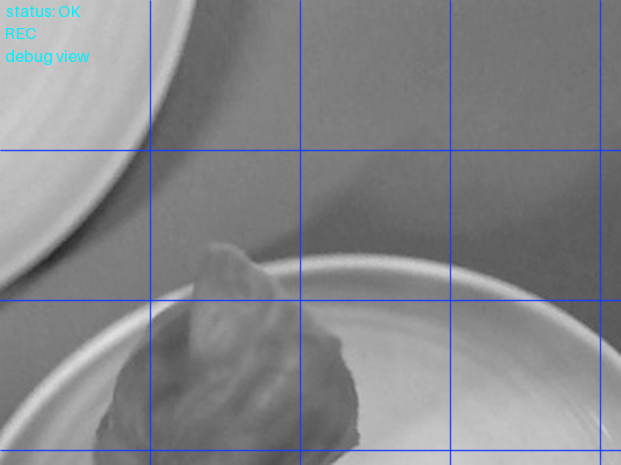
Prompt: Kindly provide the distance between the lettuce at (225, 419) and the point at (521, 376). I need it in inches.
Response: Around 4.1 inches.

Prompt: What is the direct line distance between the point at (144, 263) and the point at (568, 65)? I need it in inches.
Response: About 4.7 inches apart.

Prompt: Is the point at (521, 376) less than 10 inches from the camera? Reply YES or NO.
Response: YES

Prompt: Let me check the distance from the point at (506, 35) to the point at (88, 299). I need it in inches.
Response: Straight line: 5.0 inches.

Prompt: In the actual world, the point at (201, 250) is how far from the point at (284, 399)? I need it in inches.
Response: My estimate is 3.0 inches.

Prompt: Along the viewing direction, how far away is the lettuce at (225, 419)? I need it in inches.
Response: Depth: 5.4 inches.

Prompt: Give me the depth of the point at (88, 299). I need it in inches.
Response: The camera is 8.2 inches from the point at (88, 299).

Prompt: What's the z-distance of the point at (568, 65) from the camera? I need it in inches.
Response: It's 8.7 inches away.

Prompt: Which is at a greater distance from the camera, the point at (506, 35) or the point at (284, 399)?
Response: That's the point at (506, 35).

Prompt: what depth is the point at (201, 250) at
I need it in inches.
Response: 8.3 inches, roughly.

